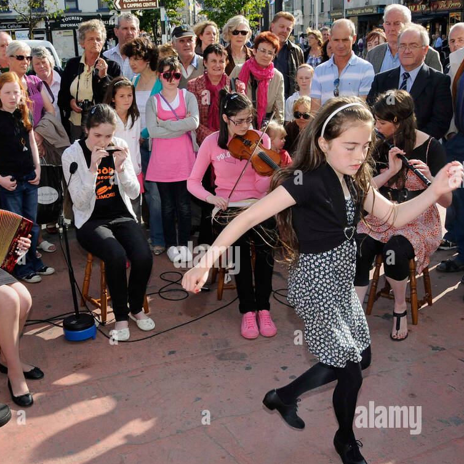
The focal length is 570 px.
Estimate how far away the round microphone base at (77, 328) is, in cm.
434.4
